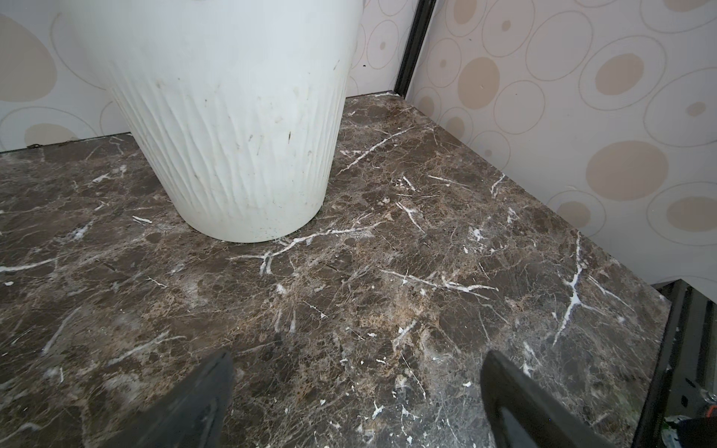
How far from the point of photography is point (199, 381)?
0.252 ft

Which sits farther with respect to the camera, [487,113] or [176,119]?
[487,113]

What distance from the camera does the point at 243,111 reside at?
195 millimetres

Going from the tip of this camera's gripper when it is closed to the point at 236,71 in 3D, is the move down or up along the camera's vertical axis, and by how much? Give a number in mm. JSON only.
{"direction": "up", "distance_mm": 149}

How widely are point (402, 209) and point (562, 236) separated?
30.4 cm

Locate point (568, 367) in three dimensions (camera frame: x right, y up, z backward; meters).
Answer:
(0.261, -0.165, -0.307)

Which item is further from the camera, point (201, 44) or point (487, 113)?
point (487, 113)

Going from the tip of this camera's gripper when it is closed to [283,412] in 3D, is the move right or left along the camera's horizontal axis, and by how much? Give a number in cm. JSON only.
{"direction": "left", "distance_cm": 6.5}

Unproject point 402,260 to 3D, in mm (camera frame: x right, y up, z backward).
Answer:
(66, -48, -359)

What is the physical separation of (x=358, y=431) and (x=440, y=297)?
0.571 feet

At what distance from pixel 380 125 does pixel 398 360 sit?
46.7cm

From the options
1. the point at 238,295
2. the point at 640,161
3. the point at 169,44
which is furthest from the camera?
the point at 640,161

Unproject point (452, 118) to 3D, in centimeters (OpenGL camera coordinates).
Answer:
(26.5, 27.0, -68.5)

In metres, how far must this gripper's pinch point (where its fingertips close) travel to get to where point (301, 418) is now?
0.184

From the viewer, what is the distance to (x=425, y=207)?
0.437m

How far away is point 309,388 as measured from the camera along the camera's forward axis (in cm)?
24.4

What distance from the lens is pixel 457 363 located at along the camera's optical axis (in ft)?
0.935

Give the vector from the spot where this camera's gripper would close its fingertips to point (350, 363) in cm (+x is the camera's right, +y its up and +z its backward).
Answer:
(-0.5, -8.7, -17.0)

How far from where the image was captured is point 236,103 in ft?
0.620

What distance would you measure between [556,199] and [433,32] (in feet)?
1.608

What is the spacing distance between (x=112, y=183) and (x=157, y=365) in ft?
0.852

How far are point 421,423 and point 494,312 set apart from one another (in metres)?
0.168

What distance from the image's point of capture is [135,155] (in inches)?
15.26

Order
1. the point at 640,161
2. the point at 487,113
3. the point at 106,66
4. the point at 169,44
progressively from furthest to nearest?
1. the point at 487,113
2. the point at 640,161
3. the point at 106,66
4. the point at 169,44

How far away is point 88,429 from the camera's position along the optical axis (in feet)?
0.655

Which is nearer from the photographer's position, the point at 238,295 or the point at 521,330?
the point at 238,295

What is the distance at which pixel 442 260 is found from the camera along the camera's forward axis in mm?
371
